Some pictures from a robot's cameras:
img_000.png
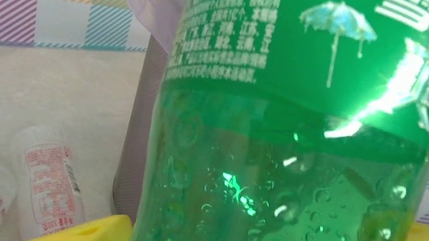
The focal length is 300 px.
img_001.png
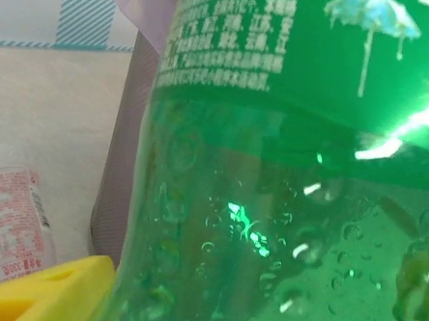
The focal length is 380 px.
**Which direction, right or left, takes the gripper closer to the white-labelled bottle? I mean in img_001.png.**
left

